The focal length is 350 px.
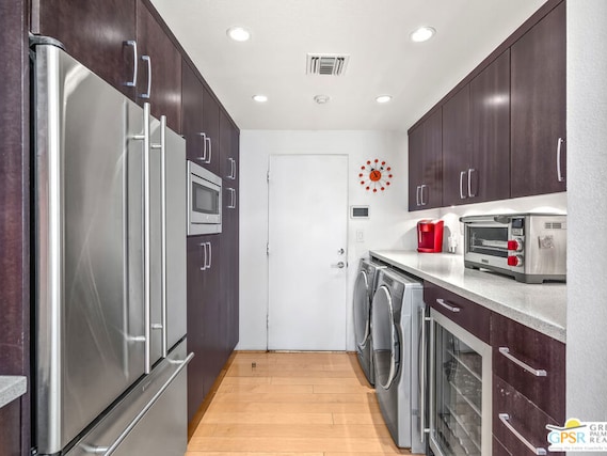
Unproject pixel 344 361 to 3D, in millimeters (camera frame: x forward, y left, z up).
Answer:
(3311, -383, -1259)

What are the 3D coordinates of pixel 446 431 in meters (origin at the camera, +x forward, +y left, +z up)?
(1.71, -0.70, -0.99)

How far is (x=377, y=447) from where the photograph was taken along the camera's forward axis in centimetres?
202

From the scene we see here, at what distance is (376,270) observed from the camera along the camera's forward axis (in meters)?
2.68

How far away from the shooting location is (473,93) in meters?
2.18

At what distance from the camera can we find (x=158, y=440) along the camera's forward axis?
4.63 feet

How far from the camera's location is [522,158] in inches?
66.3

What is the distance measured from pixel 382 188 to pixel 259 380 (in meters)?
2.16

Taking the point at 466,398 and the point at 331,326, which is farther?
the point at 331,326

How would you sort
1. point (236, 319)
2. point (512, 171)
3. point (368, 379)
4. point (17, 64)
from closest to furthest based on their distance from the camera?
1. point (17, 64)
2. point (512, 171)
3. point (368, 379)
4. point (236, 319)

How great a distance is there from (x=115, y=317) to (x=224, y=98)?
2.09 meters

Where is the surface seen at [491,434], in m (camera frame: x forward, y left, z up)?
(1.23, -0.66, -0.72)

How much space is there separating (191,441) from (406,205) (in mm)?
2755

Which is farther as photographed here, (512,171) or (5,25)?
(512,171)

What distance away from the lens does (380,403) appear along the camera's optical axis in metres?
2.41

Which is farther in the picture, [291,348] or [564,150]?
[291,348]

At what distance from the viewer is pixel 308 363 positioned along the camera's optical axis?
325 centimetres

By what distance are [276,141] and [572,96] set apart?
297 centimetres

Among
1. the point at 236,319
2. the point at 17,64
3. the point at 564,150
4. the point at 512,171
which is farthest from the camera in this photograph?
the point at 236,319

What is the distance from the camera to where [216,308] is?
262 cm

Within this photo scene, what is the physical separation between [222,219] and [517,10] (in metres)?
2.22

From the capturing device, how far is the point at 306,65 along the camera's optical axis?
6.99ft

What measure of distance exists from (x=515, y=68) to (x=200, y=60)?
1.71 m
